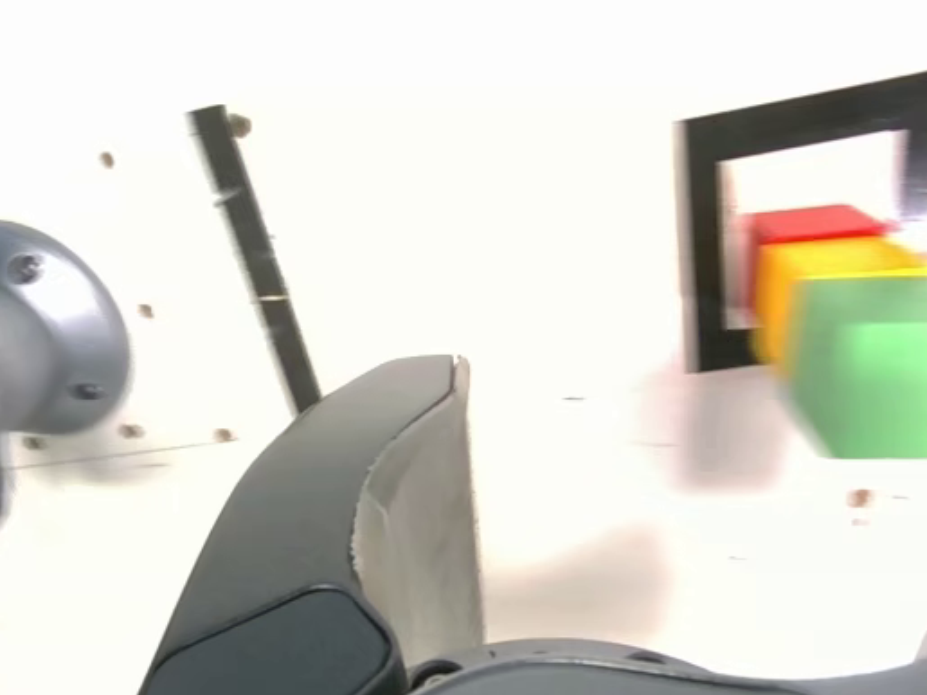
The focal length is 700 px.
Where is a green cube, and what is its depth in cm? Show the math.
Position in the image: (893, 357)
Opposite edges: (892, 278), (892, 458)
Apparent size = 458 - 278 = 180 px
Real size ≈ 5.2 cm
Depth = focal length · real size / apparent size = 700 · 5.2 / 180 = 20.2 cm
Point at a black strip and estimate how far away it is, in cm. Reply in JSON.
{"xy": [238, 202], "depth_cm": 29.9}
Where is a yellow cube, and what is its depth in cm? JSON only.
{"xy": [789, 265], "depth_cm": 22.8}
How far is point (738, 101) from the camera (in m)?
0.261
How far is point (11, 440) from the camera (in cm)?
37.3
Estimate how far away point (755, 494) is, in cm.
34.0
